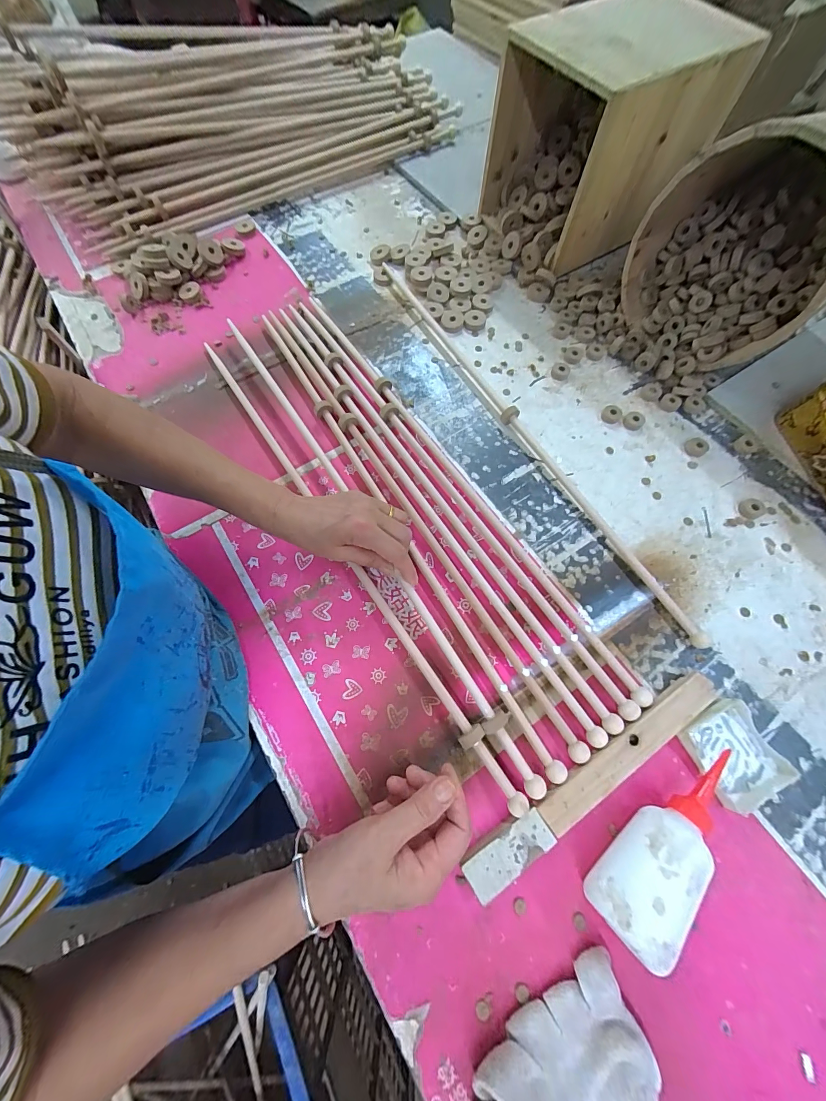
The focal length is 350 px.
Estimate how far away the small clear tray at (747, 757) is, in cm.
33.3
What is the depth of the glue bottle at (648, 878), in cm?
29.6
